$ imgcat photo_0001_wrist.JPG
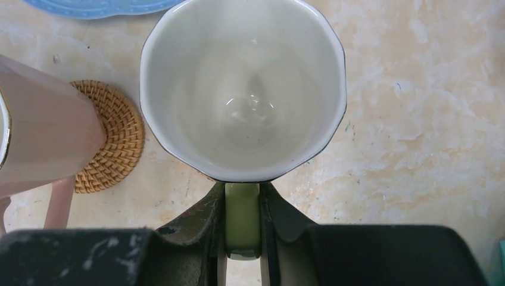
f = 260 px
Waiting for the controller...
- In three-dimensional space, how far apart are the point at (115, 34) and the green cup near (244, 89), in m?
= 0.163
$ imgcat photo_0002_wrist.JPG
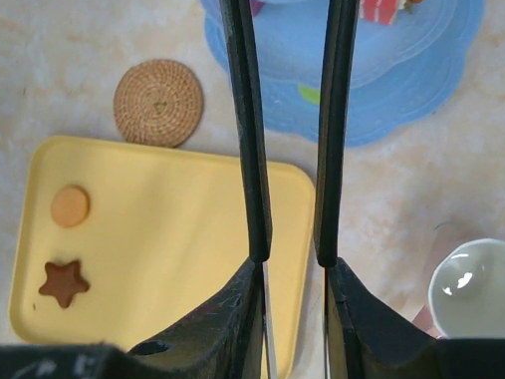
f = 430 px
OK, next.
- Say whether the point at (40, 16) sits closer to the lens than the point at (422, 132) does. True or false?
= false
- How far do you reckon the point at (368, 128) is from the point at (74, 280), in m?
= 0.336
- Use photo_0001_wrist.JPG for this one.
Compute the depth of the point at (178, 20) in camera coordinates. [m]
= 0.101
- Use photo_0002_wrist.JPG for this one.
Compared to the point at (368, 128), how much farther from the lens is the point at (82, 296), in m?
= 0.074
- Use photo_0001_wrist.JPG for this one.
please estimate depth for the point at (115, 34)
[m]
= 0.227
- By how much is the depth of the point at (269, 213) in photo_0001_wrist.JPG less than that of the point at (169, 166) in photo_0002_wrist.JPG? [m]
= 0.368
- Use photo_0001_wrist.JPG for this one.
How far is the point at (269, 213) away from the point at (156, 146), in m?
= 0.170
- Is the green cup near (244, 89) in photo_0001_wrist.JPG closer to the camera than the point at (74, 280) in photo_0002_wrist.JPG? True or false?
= true
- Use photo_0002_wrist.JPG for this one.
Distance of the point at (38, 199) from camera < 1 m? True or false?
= true
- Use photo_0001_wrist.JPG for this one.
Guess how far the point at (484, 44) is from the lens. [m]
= 0.253
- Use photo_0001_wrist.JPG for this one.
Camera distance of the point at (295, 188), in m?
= 0.241
